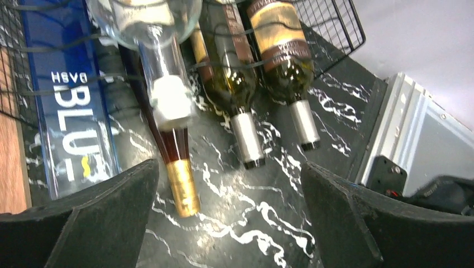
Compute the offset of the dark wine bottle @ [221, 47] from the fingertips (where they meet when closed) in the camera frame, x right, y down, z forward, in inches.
[-0.4, -5.0, 5.8]
